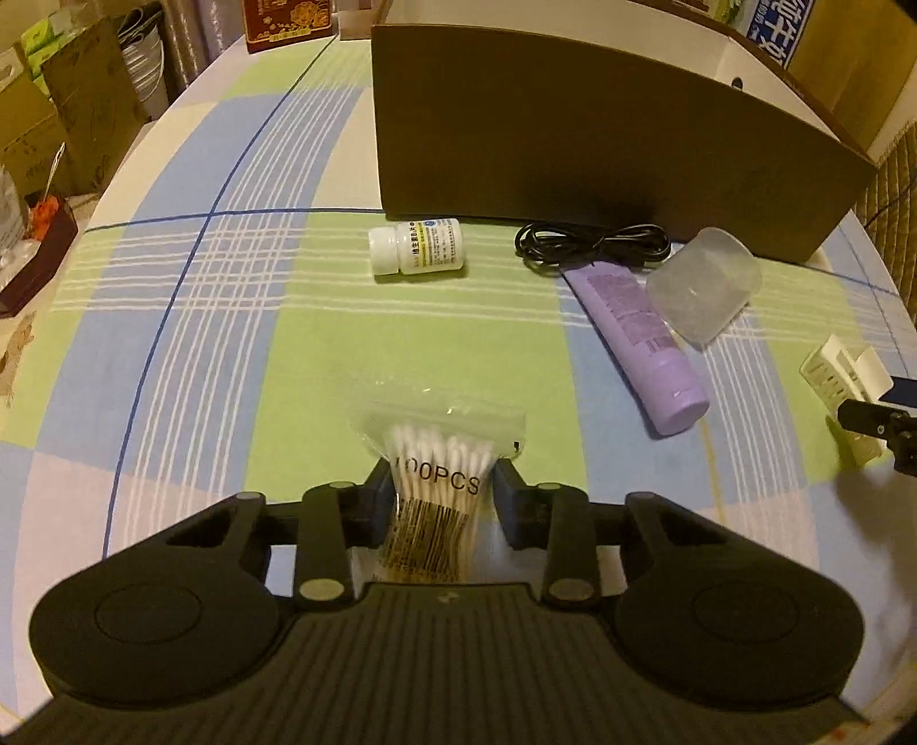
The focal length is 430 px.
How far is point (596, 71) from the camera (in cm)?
15.1
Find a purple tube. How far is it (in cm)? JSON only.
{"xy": [651, 358], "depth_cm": 17.8}
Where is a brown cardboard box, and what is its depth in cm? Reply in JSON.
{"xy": [590, 112], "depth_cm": 17.2}
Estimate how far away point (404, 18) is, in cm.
26.3
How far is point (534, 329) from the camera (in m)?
0.210
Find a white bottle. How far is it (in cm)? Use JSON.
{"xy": [415, 247], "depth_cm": 20.4}
